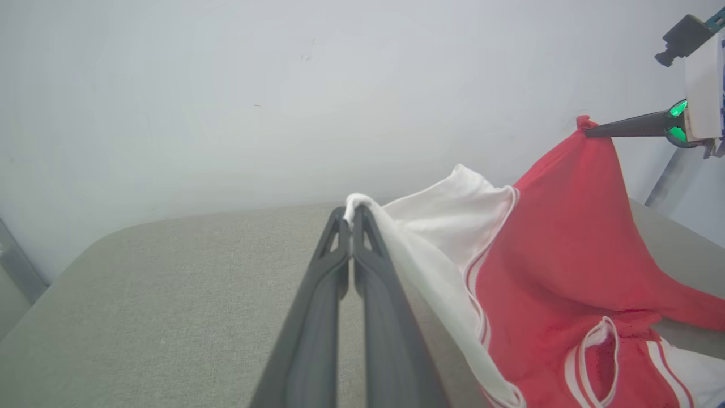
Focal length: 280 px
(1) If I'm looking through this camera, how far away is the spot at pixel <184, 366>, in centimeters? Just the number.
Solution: 26.3
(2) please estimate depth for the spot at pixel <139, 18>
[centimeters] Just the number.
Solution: 47.3
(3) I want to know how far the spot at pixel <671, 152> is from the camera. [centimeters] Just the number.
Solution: 89.8
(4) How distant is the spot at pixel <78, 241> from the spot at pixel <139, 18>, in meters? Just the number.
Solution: 0.550
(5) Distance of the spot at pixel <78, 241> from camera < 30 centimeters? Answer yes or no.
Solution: No.
